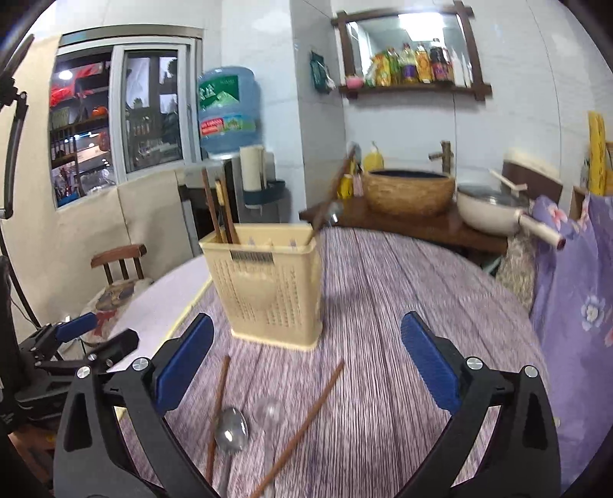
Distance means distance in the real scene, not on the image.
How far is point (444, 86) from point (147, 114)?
136.3 cm

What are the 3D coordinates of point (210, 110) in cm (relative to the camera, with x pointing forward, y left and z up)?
(77.4, 38.7, 55.1)

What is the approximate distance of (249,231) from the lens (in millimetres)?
320

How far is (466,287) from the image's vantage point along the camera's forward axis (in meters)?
0.385

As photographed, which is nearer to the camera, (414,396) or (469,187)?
(414,396)

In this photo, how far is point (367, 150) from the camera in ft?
3.724

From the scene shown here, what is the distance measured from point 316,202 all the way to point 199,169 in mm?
534

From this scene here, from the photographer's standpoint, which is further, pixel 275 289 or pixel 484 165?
pixel 484 165

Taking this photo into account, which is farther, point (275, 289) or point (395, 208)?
point (395, 208)

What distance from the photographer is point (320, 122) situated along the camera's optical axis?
970mm

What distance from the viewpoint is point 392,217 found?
787 millimetres

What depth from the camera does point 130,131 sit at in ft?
2.454

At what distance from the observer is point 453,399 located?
0.055 m

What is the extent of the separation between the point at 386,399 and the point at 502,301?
0.305m

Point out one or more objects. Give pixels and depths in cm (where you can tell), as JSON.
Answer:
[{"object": "clear spoon", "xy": [269, 415]}, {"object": "white pot", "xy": [494, 213], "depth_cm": 52.5}, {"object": "holder", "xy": [269, 283], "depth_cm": 26.3}, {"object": "metal ladle", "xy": [331, 210]}, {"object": "metal spoon", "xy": [230, 426], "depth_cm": 17.8}]

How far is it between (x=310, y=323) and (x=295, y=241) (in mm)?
108

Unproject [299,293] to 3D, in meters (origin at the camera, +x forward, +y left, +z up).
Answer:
(0.260, 0.009, -0.051)

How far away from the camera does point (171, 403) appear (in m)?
0.059
